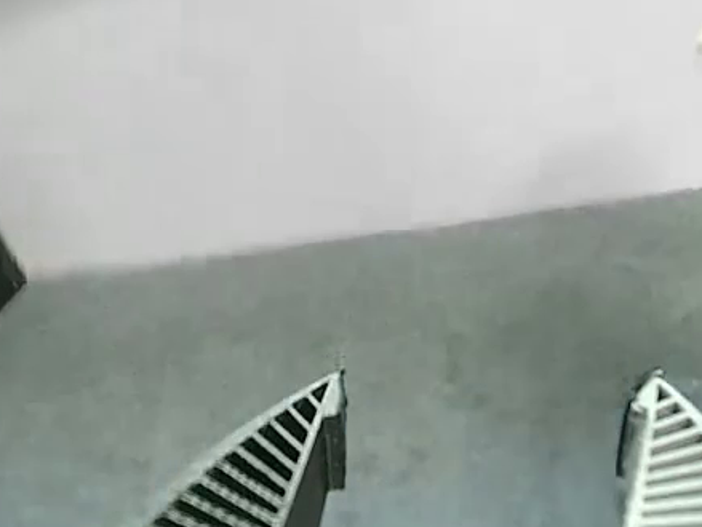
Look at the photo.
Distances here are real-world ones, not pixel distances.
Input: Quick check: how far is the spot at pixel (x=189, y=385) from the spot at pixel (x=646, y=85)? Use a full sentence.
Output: The spot at pixel (x=646, y=85) lies at a distance from the spot at pixel (x=189, y=385) of about 34.6cm.
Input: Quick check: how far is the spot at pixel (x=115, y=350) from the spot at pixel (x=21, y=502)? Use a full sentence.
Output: The spot at pixel (x=21, y=502) lies at a distance from the spot at pixel (x=115, y=350) of about 13.1cm.
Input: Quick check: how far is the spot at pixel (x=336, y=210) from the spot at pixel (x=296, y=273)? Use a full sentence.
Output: The spot at pixel (x=296, y=273) lies at a distance from the spot at pixel (x=336, y=210) of about 5.7cm.
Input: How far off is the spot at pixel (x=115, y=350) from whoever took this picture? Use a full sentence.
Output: The estimated depth of the spot at pixel (x=115, y=350) from the camera is 52.0cm.
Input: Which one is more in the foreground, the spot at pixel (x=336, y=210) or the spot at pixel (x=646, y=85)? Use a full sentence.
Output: Between the spot at pixel (x=336, y=210) and the spot at pixel (x=646, y=85), the one more in the foreground is the spot at pixel (x=646, y=85).
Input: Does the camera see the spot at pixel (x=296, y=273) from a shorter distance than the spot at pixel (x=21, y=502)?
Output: No.
